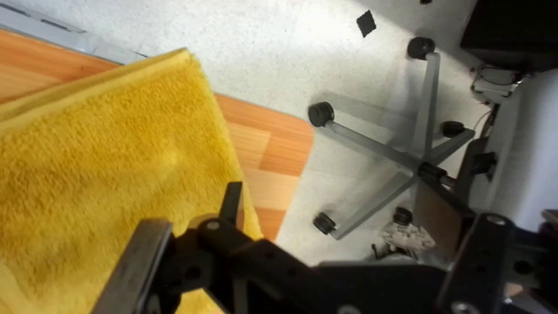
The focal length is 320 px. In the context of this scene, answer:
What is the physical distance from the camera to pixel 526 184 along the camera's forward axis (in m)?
0.52

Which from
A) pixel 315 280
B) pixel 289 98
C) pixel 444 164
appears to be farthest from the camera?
pixel 444 164

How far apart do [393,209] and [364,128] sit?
36.6cm

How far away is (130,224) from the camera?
18.4cm

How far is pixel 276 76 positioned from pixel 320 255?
0.64 m

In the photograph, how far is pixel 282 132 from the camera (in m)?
0.23

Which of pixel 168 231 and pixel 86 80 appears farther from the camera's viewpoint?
pixel 86 80

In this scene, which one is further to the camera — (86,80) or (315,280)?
(86,80)

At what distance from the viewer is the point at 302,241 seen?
1.05 metres

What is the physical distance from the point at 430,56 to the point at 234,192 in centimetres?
97.4

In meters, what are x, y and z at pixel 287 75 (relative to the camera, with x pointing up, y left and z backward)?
(0.214, -0.022, -0.837)

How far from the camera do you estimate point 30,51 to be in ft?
0.51

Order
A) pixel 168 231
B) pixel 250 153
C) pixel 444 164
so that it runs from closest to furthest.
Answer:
pixel 168 231 < pixel 250 153 < pixel 444 164

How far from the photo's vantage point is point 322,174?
39.00 inches

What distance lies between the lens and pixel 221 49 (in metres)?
0.74

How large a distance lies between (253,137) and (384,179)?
97.3cm

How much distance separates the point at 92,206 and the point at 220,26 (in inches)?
25.12

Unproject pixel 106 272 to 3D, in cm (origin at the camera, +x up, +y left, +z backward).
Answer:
(-6.5, 9.7, -18.1)

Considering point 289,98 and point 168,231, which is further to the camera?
point 289,98

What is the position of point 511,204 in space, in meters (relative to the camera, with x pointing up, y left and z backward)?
(-0.079, -0.388, -0.533)

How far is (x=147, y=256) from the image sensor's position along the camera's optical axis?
0.09m

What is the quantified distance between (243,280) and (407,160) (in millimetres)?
909

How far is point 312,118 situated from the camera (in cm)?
89.4
